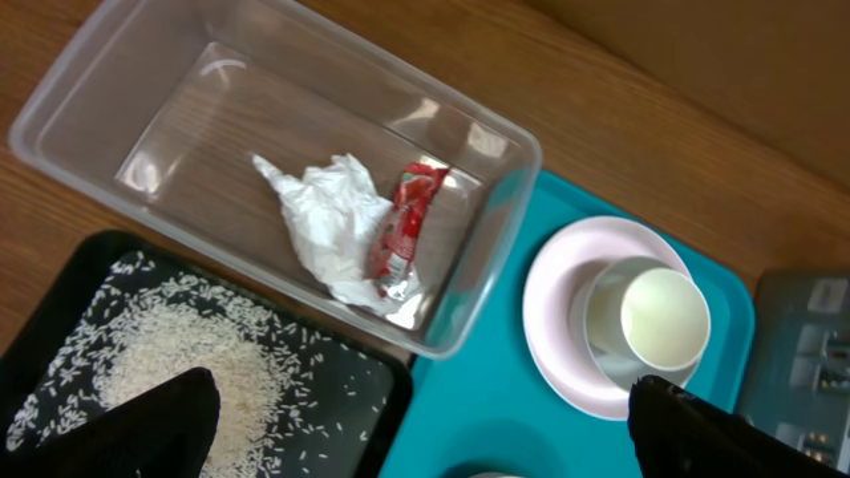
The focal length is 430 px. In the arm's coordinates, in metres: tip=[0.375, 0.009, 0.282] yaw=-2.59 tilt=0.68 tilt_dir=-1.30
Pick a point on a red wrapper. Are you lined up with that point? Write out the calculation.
Red wrapper: pixel (393, 246)
Going straight down, the gripper lands at: (352, 341)
Offset right in the picture ≈ 0.029 m
Offset up in the picture ≈ 0.077 m
Picture right, in the arm's axes = (cos(yaw), sin(yaw)) = (cos(-2.59), sin(-2.59)) = (-0.852, -0.524)
Picture up, in the arm's axes = (-sin(yaw), cos(yaw)) = (0.524, -0.852)
Move = offset right * picture right + offset up * picture up = 0.029 * (-0.852, -0.524) + 0.077 * (0.524, -0.852) = (0.016, -0.081) m
Target = tip + move = (0.375, 0.009) + (0.016, -0.081) = (0.391, -0.072) m
Length of the move = sqrt(0.016^2 + (-0.081)^2) = 0.083 m
Lined up (within 0.02 m)? 0.083 >= 0.02, so no
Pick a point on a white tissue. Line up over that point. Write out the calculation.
White tissue: pixel (335, 210)
Going straight down, the gripper lands at: (352, 341)
Offset right in the picture ≈ -0.019 m
Offset up in the picture ≈ 0.104 m
Picture right, in the arm's axes = (cos(yaw), sin(yaw)) = (cos(-2.59), sin(-2.59)) = (-0.852, -0.524)
Picture up, in the arm's axes = (-sin(yaw), cos(yaw)) = (0.524, -0.852)
Move = offset right * picture right + offset up * picture up = -0.019 * (-0.852, -0.524) + 0.104 * (0.524, -0.852) = (0.071, -0.079) m
Target = tip + move = (0.375, 0.009) + (0.071, -0.079) = (0.446, -0.070) m
Length of the move = sqrt(0.071^2 + (-0.079)^2) = 0.106 m
Lined up to begin with (within 0.02 m)? 0.106 >= 0.02, so no
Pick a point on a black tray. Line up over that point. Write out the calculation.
Black tray: pixel (55, 319)
Going straight down, the gripper lands at: (352, 341)
Offset right in the picture ≈ -0.222 m
Offset up in the picture ≈ 0.016 m
Picture right, in the arm's axes = (cos(yaw), sin(yaw)) = (cos(-2.59), sin(-2.59)) = (-0.852, -0.524)
Picture up, in the arm's axes = (-sin(yaw), cos(yaw)) = (0.524, -0.852)
Move = offset right * picture right + offset up * picture up = -0.222 * (-0.852, -0.524) + 0.016 * (0.524, -0.852) = (0.198, 0.103) m
Target = tip + move = (0.375, 0.009) + (0.198, 0.103) = (0.573, 0.112) m
Length of the move = sqrt(0.198^2 + 0.103^2) = 0.223 m
Lined up to begin with (within 0.02 m)? 0.223 >= 0.02, so no
